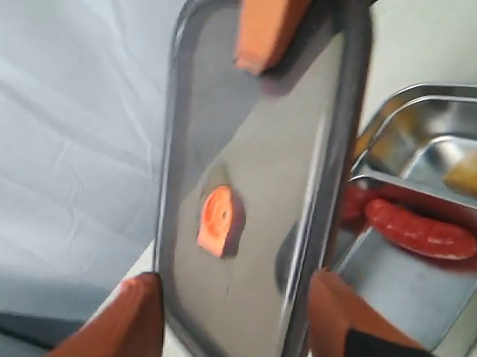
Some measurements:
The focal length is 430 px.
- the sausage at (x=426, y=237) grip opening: 0.028 m
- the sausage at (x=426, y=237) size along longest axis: 0.088 m
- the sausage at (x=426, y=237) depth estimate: 0.318 m
